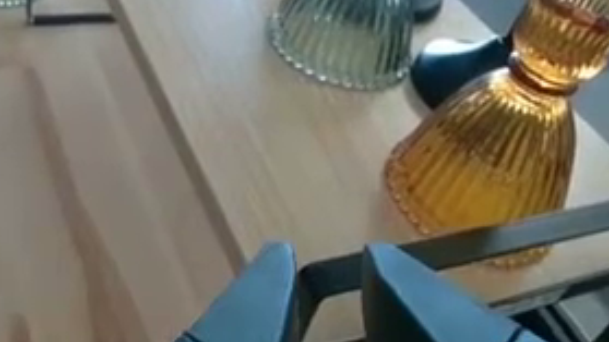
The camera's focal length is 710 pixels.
Question: From where the camera stands, is the point at (398, 227) or the point at (247, 53) closer?
Answer: The point at (398, 227) sits closer.

Question: Between the point at (247, 53) and the point at (249, 251), how far is it? Roughly is fine.
Answer: I get 11 cm.

Question: How far does the camera sit from the point at (352, 66)? Roughly is fine.
Answer: Roughly 31 cm.

Question: Is distance camera to the point at (249, 251) smaller than 30 cm?
Answer: Yes.

Question: So how far away from us is the point at (393, 49) in this picture? Roughly is fine.
Answer: Looks like 31 cm.

Question: How far is the point at (413, 90) away from the point at (533, 225)? Roughly is fine.
Answer: ~12 cm

Question: camera to the point at (533, 225) distance pls
Roughly is fine.
Answer: Somewhere near 22 cm.

Question: Is the camera more than 60 cm away from the point at (413, 90)?
Answer: No.

